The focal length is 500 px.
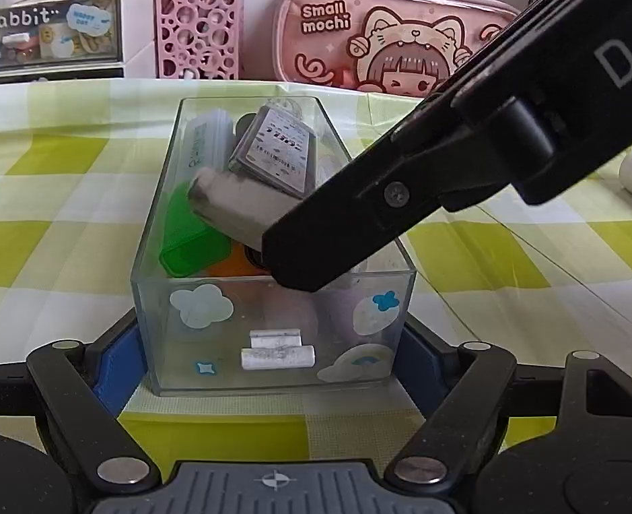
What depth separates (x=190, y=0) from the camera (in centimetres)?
36.0

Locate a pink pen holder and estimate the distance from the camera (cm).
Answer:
[197,27], 37.2 cm

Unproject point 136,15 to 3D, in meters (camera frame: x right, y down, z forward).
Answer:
(-0.126, -0.170, 0.311)

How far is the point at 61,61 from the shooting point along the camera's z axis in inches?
11.31

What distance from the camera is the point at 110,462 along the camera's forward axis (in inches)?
2.47

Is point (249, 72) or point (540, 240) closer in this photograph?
point (540, 240)

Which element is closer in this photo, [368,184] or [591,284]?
[368,184]

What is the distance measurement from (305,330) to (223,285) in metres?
0.026

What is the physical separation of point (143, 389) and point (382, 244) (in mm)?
88

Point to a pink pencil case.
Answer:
(384, 34)

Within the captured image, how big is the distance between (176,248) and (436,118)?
3.34 inches

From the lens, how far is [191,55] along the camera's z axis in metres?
0.384

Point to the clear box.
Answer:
[169, 290]

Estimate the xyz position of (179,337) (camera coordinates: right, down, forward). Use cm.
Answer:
(-3.6, 2.2, 12.9)

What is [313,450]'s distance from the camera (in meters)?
0.132

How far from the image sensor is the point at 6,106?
268mm

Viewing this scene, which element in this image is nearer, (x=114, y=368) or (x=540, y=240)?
(x=114, y=368)

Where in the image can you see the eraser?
(226, 206)

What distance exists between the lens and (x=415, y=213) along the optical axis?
0.305 ft

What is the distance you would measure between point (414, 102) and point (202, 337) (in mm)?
285

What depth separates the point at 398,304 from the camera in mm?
132
